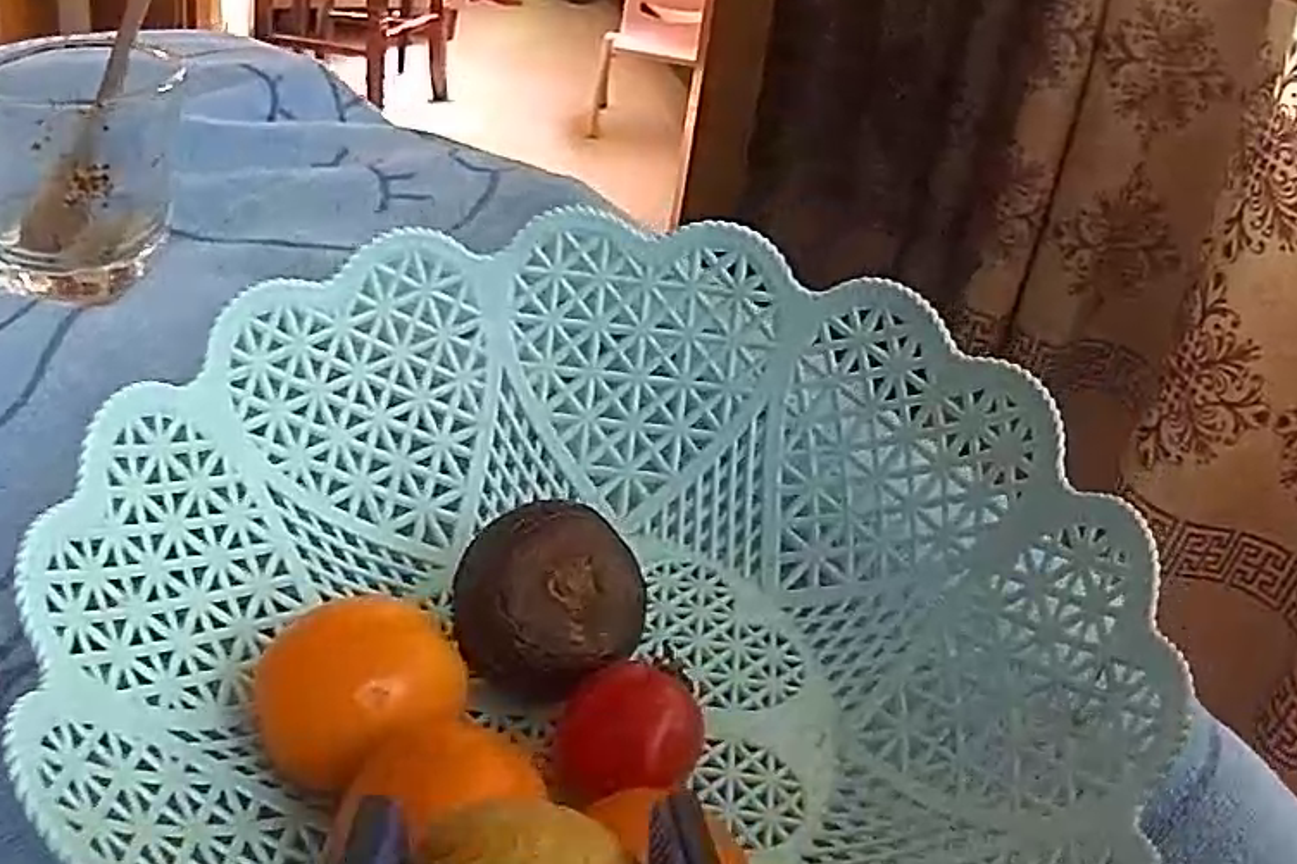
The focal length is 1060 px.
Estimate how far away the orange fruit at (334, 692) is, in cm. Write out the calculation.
Real size ≈ 3.9 cm
Endpoints: (261, 739), (440, 627)
Size in the image = √((440 - 261)² + (739 - 627)²) = 211 px
Depth = focal length × real size / size in the image = 1060 × 3.9 / 211 = 19.6 cm
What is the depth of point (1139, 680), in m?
0.17
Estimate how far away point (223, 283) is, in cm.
33.2
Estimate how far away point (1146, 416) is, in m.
0.63
